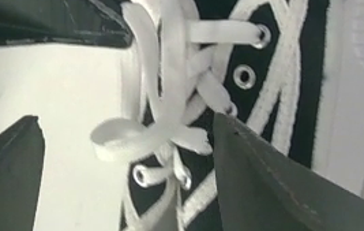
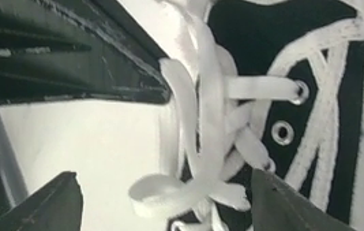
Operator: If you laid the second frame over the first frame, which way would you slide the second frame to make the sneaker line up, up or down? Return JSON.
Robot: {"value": "up"}
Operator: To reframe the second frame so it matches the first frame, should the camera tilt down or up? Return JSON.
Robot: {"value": "down"}
